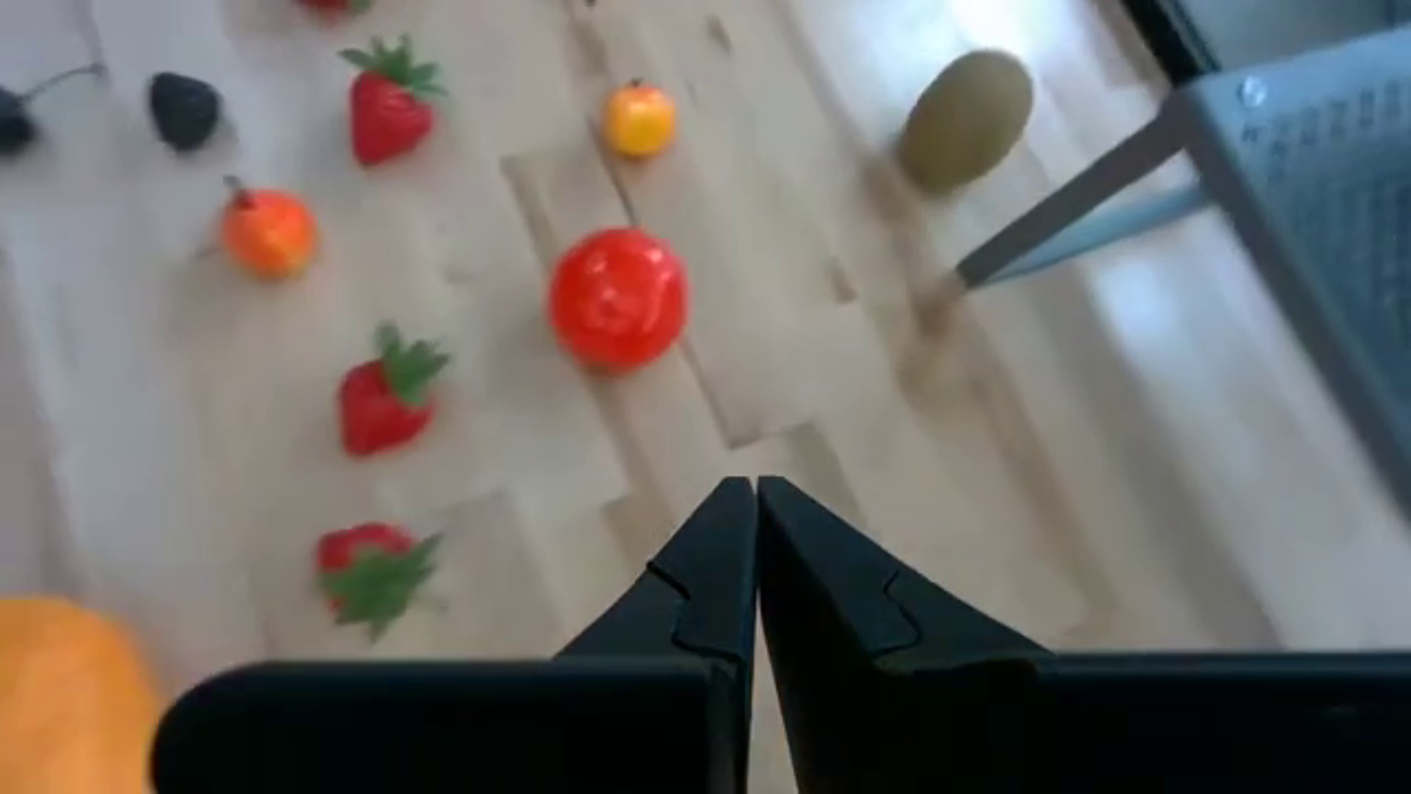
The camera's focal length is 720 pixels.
> Someone directly in front of the camera, looking back at it, wants to face the red strawberry near (384,400). Should they turn left or right?
Right.
> Which side of the frame, right or left, would you cut away to lose the red strawberry near (384,400) while keeping the brown kiwi near (973,109)?
Left.
> Does dragging the brown kiwi near (973,109) rightward take it away from the middle of the image?
Yes.
> Suppose the image is rotated 180 degrees. Which of the red ball near (620,276) or the brown kiwi near (973,109) would end up nearer the top edge?
The red ball.
